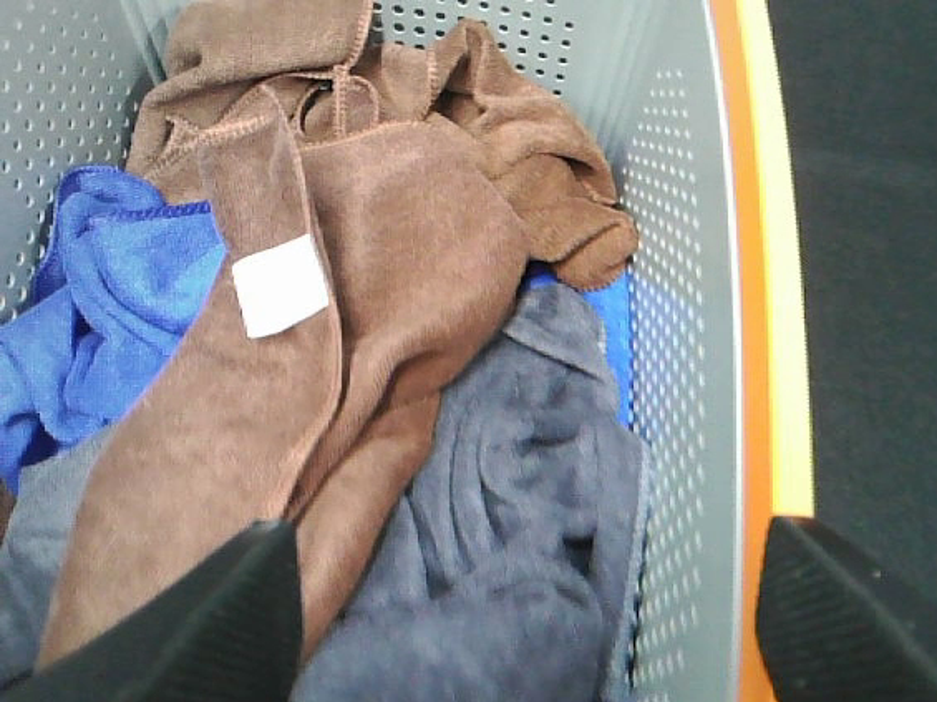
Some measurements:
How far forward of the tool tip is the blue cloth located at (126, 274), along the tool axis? About 20.8 centimeters.
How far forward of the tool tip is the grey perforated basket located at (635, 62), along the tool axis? About 29.6 centimeters.
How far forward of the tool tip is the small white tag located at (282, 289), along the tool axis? About 17.3 centimeters.
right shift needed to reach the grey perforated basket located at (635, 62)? Yes.
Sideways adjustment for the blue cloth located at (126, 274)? My estimate is 15.1 centimeters left.
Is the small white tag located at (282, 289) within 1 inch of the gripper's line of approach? No.
